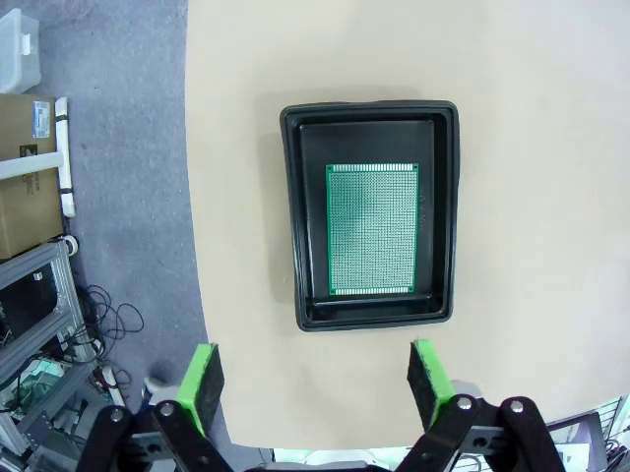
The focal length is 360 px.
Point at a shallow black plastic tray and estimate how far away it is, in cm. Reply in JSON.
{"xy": [406, 132], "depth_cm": 28.3}
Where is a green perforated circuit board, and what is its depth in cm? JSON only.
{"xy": [370, 197], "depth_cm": 30.1}
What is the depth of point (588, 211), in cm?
29.8
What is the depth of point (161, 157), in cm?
114.3
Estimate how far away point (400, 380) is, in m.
0.359
